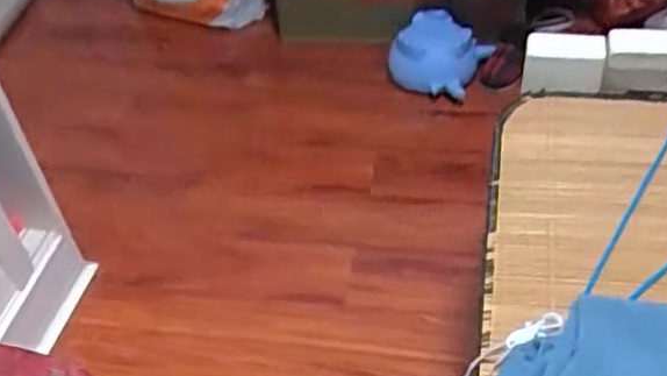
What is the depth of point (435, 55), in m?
1.607
